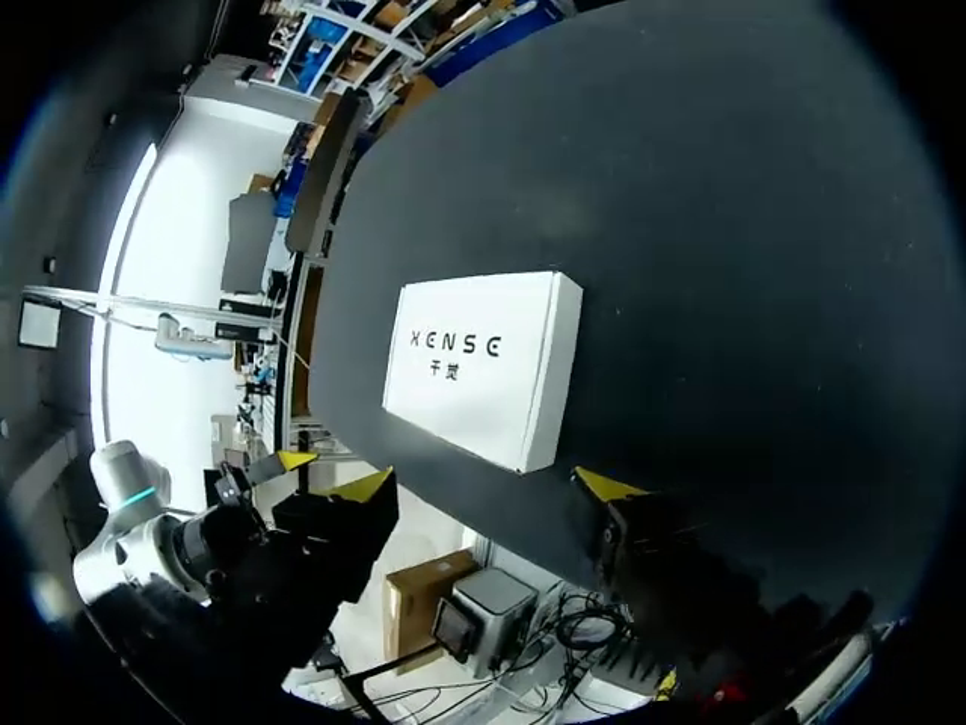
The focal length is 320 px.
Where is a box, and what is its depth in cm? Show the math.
Location: (483, 385)
Edge pixels: (465, 448), (494, 276)
Apparent size = √((494 - 465)² + (448 - 276)²) = 174 px
Physical size ≈ 13.5 cm
Distance from the camera = focal length · physical size / apparent size = 320 · 13.5 / 174 = 24.8 cm
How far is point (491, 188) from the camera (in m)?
0.318
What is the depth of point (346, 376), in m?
0.523
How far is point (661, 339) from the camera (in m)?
0.188
